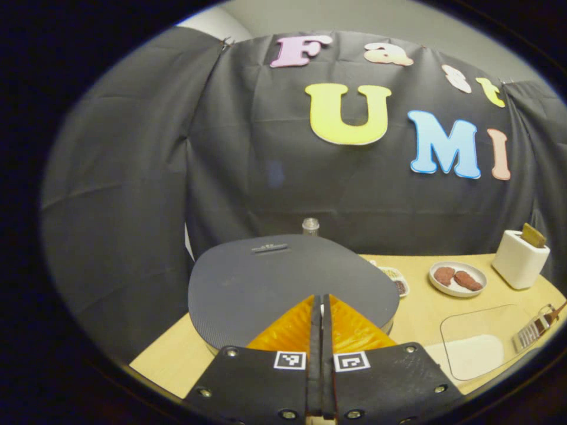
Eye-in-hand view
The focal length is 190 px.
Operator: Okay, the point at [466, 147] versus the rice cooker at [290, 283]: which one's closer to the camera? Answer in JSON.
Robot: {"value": "rice cooker at [290, 283]"}
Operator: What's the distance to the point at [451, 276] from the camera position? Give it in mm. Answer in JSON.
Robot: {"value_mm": 414}
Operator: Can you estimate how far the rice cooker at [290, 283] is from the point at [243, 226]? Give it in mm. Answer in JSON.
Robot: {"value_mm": 684}
